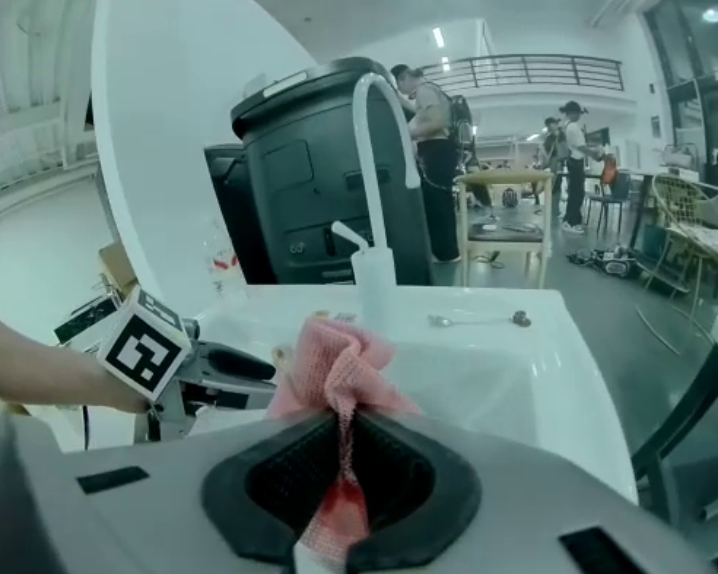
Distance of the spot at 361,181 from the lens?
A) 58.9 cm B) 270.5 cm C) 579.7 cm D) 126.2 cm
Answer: A
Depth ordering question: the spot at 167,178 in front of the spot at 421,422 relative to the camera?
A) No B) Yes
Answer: A
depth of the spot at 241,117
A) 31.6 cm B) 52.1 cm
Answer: B
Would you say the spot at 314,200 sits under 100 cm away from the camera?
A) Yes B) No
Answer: A
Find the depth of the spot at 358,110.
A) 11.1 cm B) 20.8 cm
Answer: B
